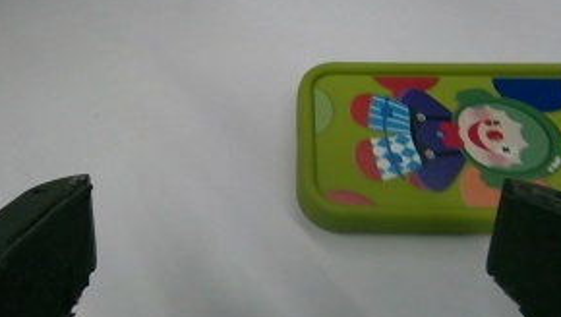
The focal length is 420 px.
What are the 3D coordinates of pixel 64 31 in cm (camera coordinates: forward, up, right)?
(21.9, 6.9, -11.7)

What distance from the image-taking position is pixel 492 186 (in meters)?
0.149

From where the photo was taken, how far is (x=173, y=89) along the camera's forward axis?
192 millimetres

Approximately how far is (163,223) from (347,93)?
0.089 m

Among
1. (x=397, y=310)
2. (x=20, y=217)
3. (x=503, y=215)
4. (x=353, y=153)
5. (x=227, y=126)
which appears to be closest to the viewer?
(x=20, y=217)

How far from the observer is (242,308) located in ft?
0.444

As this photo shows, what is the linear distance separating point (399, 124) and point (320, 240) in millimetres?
55

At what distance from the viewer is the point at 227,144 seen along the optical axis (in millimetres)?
173

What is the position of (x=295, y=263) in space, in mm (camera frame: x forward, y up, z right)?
(144, -36, 5)

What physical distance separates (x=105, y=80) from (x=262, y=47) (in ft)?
0.255

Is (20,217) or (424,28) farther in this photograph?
(424,28)

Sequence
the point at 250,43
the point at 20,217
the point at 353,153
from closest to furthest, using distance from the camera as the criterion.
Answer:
1. the point at 20,217
2. the point at 353,153
3. the point at 250,43

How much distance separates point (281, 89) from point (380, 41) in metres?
0.057

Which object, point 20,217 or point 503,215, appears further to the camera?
point 503,215

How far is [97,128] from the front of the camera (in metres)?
0.179

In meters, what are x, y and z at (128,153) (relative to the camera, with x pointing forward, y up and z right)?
(0.171, 0.002, -0.064)

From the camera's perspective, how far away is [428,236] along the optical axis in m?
0.149

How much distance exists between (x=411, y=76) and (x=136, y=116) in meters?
0.119

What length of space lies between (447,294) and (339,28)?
135 millimetres

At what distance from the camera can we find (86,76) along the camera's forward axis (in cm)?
19.8

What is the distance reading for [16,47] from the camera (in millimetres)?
212

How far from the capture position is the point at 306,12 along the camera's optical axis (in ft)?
0.727

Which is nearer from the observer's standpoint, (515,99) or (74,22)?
(515,99)
